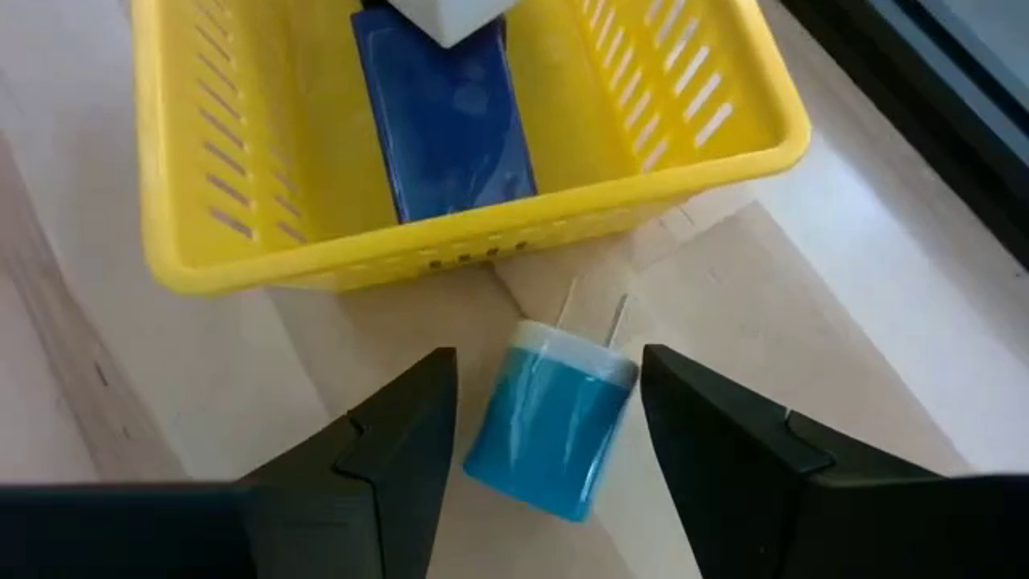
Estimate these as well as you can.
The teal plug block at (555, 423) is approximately 1.0 in in width.
